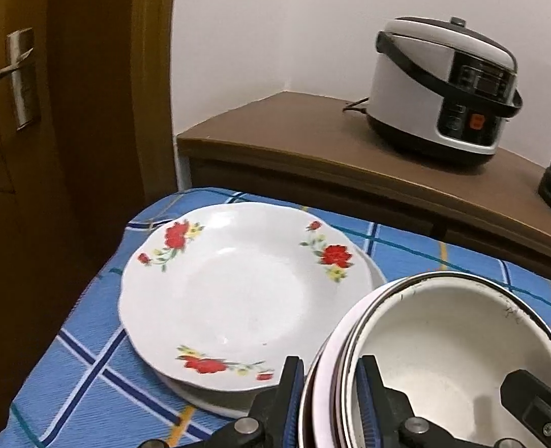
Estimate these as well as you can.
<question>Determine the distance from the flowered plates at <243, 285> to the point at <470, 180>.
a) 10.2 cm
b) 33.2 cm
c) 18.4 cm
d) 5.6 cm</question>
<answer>b)</answer>
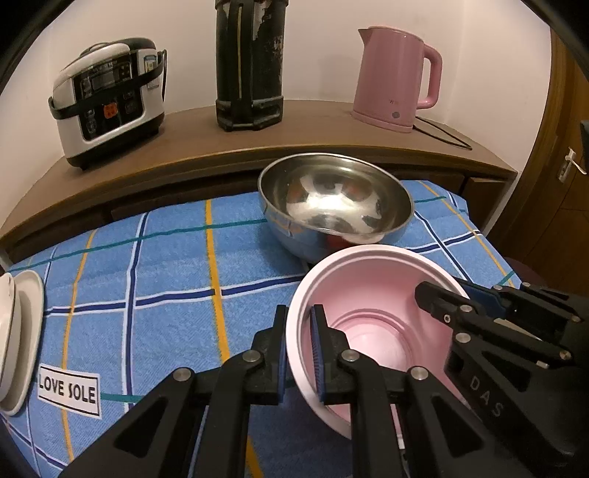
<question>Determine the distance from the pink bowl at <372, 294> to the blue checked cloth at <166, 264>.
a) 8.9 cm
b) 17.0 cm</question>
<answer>b)</answer>
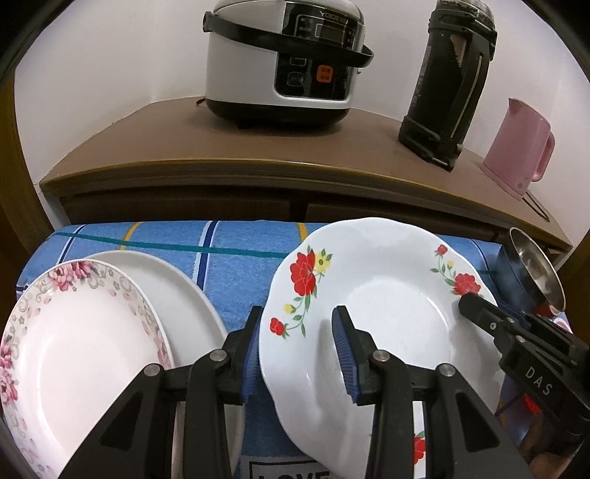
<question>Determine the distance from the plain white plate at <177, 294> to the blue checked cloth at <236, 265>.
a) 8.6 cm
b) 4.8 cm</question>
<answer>b)</answer>
